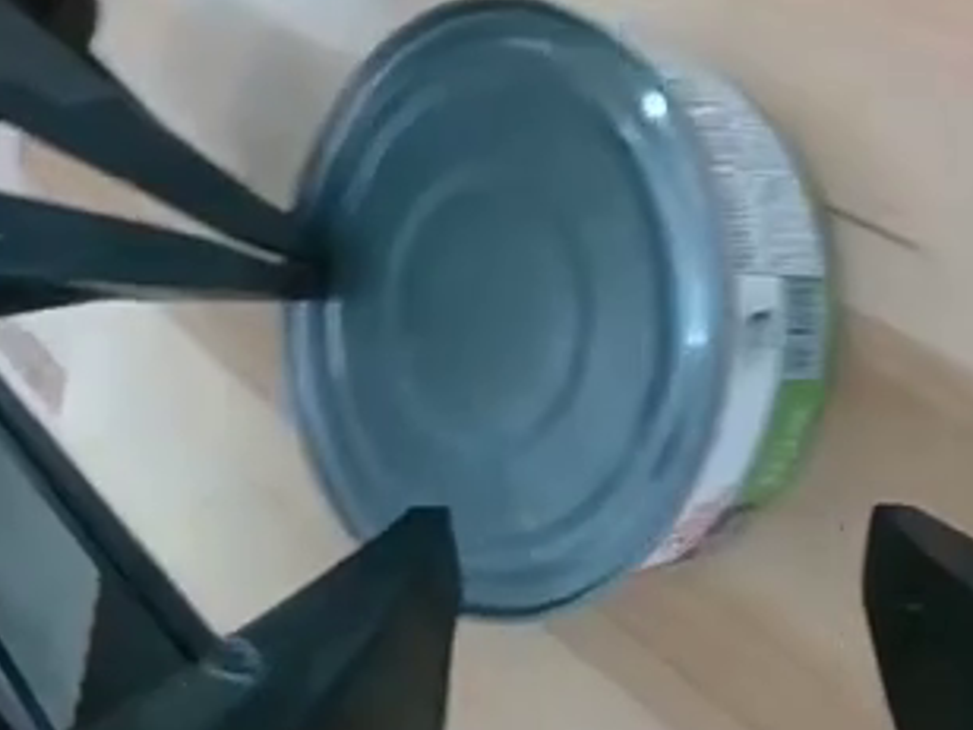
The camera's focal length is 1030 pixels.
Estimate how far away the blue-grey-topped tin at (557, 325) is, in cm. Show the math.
True span ≈ 7.8 cm
Opposite edges: (557, 7), (557, 605)
Apparent span = 605 − 7 = 598 px
Depth = focal length × true span / apparent span = 1030 × 7.8 / 598 = 13.4 cm
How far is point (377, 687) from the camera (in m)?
0.07
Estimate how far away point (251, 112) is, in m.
0.24
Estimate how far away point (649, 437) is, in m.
0.13
